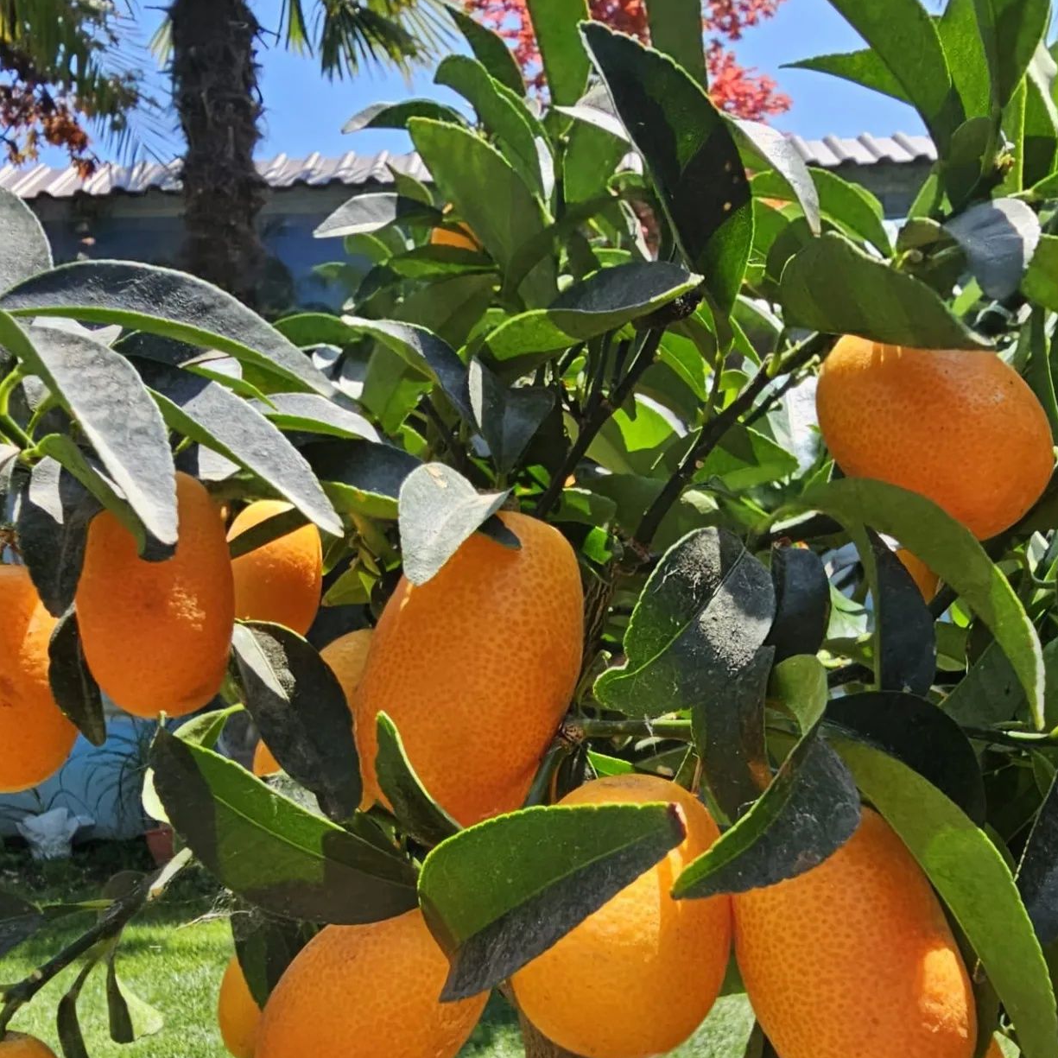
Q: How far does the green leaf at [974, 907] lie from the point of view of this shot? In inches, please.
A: It's about 10.8 inches away.
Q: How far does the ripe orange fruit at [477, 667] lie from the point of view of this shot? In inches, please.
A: It's about 11.6 inches away.
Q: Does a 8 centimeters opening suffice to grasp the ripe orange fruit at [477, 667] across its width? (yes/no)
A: yes
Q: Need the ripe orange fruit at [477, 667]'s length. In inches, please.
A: It's about 2.0 inches long.
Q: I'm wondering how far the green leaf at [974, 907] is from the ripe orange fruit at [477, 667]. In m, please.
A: They're about 0.091 meters apart.
